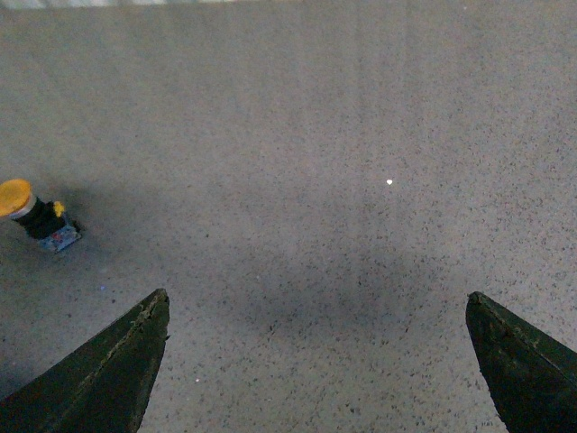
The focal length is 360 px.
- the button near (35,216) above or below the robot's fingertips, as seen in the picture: above
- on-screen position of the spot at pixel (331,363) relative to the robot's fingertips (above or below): below
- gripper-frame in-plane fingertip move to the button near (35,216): 23 cm left / 9 cm down
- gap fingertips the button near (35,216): 32 cm
